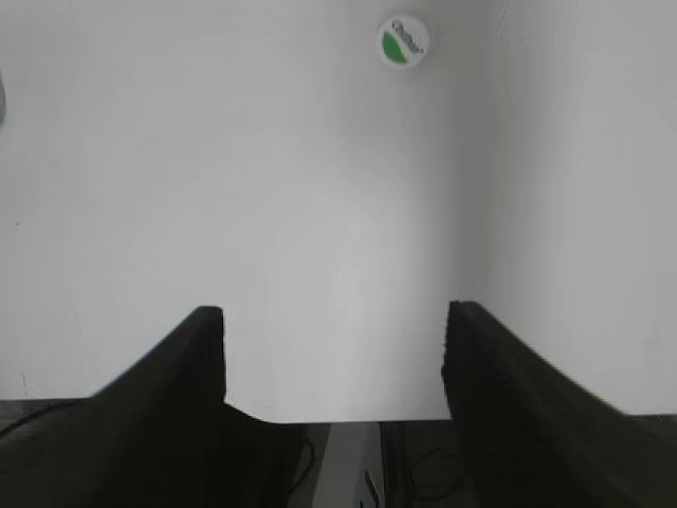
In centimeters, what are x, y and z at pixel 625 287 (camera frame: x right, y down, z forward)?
(17.7, 3.3, 32.6)

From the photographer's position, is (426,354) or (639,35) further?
(426,354)

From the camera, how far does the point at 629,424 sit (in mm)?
73

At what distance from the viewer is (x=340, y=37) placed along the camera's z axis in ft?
1.03

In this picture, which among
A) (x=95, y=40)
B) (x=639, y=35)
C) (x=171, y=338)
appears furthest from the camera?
(x=95, y=40)

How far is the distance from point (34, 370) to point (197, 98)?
238 millimetres

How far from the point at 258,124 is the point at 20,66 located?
16.1 cm

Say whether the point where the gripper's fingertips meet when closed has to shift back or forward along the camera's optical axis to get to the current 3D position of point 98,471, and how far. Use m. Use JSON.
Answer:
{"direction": "back", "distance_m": 0.059}

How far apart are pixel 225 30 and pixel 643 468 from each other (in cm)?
31.9

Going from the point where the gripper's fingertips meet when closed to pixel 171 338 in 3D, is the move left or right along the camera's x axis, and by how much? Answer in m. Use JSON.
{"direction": "left", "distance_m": 0.031}

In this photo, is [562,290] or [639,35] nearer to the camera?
[639,35]

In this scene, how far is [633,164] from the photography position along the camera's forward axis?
0.31m

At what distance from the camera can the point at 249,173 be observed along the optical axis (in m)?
0.34

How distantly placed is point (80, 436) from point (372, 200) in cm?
27.2

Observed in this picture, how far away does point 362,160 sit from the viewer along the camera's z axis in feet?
1.07

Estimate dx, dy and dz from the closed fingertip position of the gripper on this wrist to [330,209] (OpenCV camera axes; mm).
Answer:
(-6, -42, 216)

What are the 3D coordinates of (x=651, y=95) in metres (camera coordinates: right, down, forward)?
(0.178, -0.080, 0.301)

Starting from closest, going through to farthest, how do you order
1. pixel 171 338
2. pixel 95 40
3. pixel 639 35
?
pixel 171 338, pixel 639 35, pixel 95 40

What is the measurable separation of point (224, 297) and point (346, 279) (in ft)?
0.28

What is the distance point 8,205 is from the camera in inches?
14.24

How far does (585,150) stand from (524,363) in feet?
0.85

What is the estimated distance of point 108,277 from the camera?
36.5cm

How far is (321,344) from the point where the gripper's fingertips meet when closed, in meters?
0.24

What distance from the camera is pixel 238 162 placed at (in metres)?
0.34

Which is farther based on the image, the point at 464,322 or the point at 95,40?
the point at 95,40

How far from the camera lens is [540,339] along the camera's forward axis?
339 millimetres

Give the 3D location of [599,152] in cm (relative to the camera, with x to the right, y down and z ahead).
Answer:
(15.4, -4.9, 31.1)
